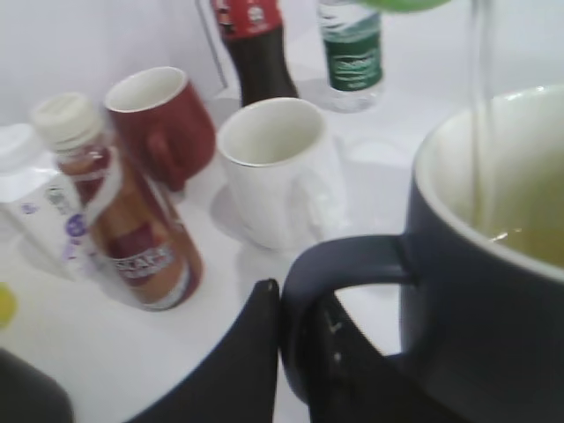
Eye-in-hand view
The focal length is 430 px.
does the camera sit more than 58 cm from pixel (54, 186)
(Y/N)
N
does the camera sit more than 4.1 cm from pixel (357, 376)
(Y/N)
Y
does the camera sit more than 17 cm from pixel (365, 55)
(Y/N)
Y
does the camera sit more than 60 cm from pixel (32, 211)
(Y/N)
N
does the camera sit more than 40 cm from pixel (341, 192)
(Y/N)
N
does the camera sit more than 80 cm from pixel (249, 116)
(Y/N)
N
